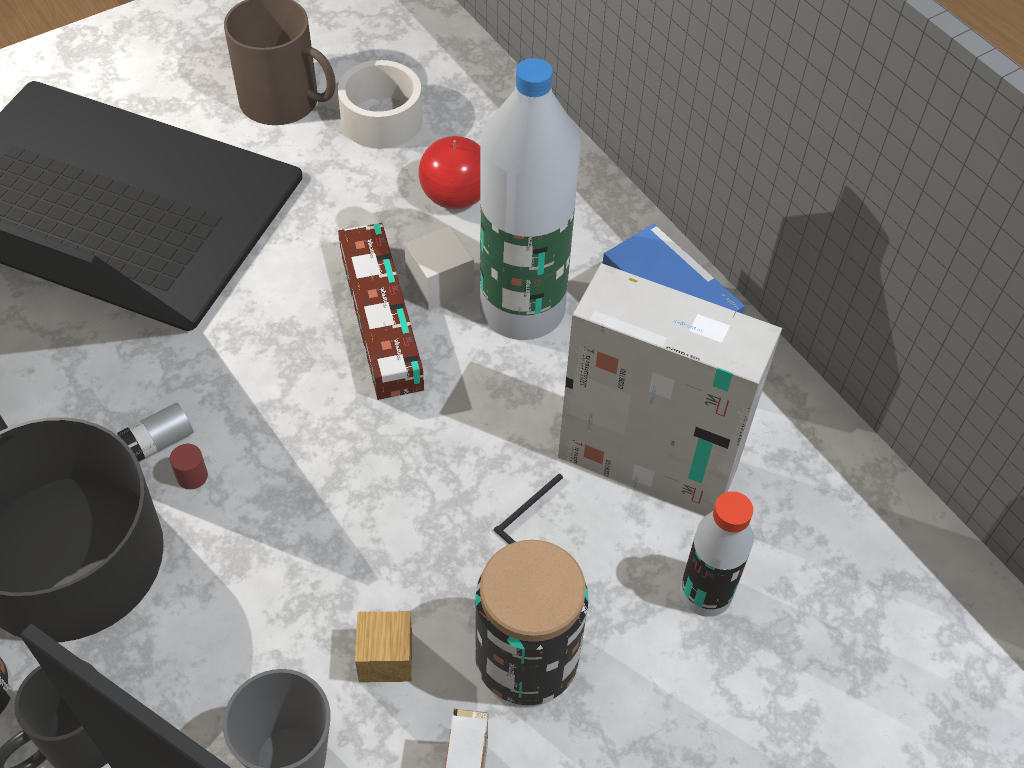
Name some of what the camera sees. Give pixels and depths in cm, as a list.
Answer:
- laptop (129, 204): 136.4 cm

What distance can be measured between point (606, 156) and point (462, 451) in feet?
1.390

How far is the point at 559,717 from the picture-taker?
1061 mm

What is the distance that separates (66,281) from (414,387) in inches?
14.36

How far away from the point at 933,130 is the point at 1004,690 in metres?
0.475

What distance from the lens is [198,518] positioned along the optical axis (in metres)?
1.161

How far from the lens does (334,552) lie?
1.145 metres

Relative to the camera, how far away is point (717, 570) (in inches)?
41.22

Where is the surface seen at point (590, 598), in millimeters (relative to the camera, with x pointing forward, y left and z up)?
(1125, -69, -189)

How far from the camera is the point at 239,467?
1.193m

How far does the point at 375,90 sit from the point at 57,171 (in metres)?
0.364

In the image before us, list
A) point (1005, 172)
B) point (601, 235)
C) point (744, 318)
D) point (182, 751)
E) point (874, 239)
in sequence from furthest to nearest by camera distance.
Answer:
point (601, 235), point (874, 239), point (744, 318), point (1005, 172), point (182, 751)

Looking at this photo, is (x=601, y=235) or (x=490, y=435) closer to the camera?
(x=490, y=435)

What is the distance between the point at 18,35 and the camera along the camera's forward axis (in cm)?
247.7

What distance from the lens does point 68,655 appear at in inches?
25.15

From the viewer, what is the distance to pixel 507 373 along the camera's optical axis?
49.74 inches

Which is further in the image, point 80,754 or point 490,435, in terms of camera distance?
point 490,435

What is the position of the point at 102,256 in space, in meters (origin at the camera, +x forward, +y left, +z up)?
(1.321, 0.423, 0.132)
